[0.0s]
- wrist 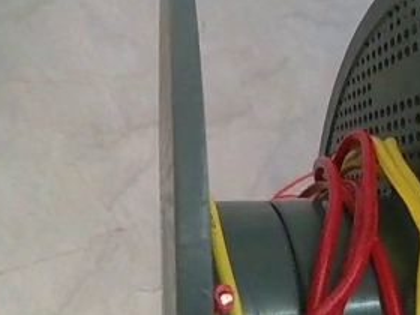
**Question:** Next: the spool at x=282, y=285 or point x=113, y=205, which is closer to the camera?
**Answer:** The spool at x=282, y=285.

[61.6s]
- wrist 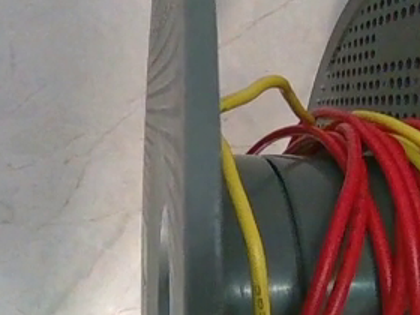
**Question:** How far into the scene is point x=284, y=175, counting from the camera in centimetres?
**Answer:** Approx. 13.9cm.

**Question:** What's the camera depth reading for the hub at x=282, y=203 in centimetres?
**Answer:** Approx. 13.3cm.

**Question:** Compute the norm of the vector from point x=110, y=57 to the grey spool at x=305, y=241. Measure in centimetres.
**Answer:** Approx. 15.6cm.

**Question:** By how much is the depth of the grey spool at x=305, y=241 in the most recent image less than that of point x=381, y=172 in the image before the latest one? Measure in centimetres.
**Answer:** 2.8cm.

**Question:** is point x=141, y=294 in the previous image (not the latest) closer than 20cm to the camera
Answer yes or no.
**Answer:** No.

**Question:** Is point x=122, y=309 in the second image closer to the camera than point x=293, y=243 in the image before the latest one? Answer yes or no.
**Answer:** No.

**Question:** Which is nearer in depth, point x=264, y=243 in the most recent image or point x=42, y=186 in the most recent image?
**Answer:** Point x=264, y=243 in the most recent image.

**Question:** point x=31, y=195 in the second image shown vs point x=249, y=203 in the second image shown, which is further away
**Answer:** Point x=31, y=195 in the second image shown.

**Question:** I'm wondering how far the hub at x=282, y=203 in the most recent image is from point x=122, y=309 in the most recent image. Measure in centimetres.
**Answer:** Approx. 16.4cm.

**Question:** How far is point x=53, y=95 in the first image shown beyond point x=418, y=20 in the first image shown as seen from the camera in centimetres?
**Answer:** Approx. 25.6cm.

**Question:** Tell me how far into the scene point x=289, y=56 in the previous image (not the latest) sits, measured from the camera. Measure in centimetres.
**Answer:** Approx. 63.1cm.

